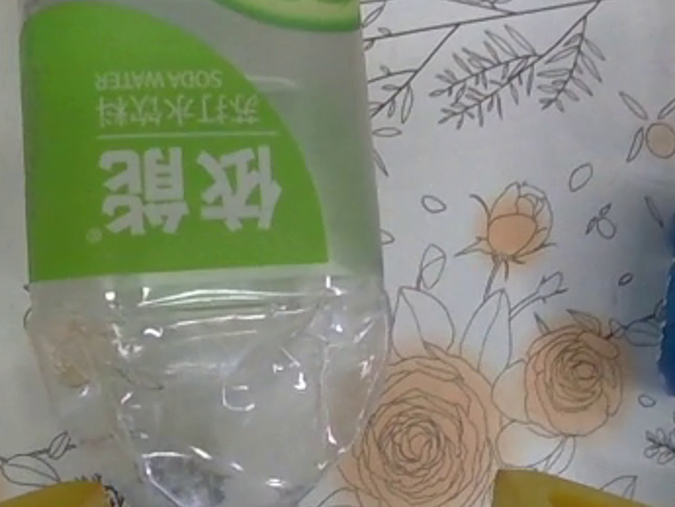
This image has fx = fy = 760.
* **direct distance pixel (672, 249)–pixel (276, 184) (cm):** 11
* **proximity winner the lime-green label at (177, 136) vs pixel (674, 65):** lime-green label at (177, 136)
* **greater camera distance (pixel (672, 249), pixel (55, 280)):** pixel (672, 249)
* **depth reading for pixel (137, 79) (cm):** 11
* **the lime-green label at (177, 136) / pixel (55, 280) distance (cm):** 3
* **pixel (149, 100) distance to camera (cm):** 11
